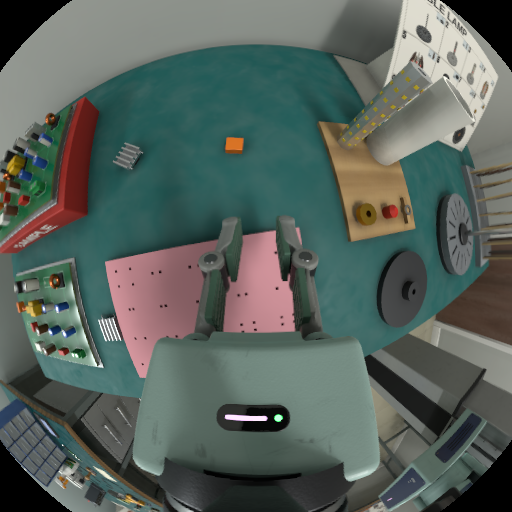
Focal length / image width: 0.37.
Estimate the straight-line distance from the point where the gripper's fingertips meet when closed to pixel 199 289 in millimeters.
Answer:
96

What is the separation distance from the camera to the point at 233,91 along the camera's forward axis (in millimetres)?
200

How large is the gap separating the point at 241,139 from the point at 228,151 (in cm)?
2.1

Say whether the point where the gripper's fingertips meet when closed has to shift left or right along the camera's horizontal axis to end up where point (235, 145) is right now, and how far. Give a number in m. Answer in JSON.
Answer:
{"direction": "left", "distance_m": 0.026}

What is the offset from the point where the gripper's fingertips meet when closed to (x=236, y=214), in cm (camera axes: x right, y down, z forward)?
(-2.4, -3.5, 7.0)

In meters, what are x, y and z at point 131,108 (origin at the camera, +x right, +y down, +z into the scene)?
(-0.192, -0.227, 0.184)

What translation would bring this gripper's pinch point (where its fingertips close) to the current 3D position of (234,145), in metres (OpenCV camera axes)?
(-0.027, -0.117, 0.057)

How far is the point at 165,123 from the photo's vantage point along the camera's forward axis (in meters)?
0.192

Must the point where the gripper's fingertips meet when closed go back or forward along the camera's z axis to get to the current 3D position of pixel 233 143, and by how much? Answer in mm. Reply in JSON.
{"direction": "forward", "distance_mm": 57}

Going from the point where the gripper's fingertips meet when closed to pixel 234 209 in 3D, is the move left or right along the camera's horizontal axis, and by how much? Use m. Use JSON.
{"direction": "left", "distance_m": 0.026}

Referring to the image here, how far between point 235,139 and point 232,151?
0.051ft

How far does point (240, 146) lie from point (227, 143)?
1.6 cm

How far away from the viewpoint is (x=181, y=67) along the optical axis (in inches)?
7.41

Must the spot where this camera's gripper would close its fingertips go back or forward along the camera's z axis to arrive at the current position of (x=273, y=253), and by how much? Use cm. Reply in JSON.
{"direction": "forward", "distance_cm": 6.3}

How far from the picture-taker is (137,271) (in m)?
0.185

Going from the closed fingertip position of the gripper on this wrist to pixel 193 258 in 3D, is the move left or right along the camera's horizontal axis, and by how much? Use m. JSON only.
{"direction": "left", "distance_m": 0.067}

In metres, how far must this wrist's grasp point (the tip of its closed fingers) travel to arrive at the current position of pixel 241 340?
0.086

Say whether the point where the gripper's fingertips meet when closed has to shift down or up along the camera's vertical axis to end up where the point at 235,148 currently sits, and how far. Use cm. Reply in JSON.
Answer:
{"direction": "up", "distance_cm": 11.2}

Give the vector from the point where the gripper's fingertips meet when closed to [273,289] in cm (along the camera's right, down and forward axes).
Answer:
(1.7, 4.7, 6.4)

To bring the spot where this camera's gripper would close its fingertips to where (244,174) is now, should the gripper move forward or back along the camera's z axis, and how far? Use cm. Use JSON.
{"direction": "forward", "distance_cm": 7.0}
